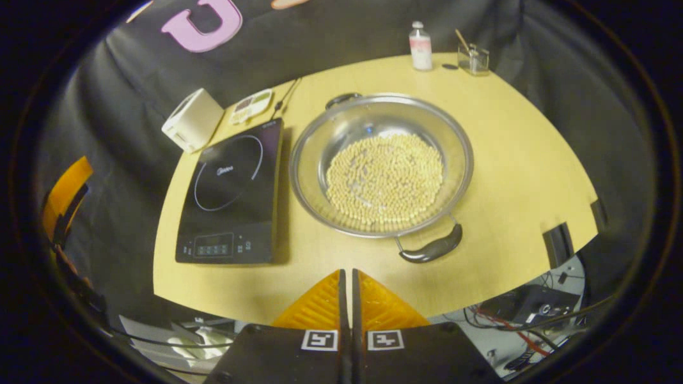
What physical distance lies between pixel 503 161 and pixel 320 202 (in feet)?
1.085

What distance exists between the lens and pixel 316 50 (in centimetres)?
52.5

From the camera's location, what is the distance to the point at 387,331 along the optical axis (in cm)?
6.5

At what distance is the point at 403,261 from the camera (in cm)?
26.2

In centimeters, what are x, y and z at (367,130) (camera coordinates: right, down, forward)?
(4.9, -13.4, 37.5)

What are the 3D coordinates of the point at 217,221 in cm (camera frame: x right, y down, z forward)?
(-22.3, 6.0, 31.7)

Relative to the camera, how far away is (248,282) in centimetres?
30.7

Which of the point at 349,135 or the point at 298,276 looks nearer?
the point at 298,276

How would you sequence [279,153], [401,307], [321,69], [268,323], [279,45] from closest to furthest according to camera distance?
[401,307], [268,323], [279,153], [279,45], [321,69]

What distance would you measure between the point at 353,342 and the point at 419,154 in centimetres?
32.6

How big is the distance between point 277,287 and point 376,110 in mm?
398

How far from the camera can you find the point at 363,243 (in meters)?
0.290

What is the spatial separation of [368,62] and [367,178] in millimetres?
546

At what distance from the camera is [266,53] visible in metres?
0.502

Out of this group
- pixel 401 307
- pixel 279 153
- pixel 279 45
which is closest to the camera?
pixel 401 307

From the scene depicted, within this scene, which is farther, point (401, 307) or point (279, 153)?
point (279, 153)

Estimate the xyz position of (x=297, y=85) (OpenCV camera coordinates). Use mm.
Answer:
(-152, -411, 603)

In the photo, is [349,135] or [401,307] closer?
[401,307]

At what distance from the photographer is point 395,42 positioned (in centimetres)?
50.4

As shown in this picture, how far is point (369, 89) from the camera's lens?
47.7cm

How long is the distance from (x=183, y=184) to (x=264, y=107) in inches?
15.29

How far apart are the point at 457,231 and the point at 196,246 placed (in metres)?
0.442

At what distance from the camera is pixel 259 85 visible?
2.041ft
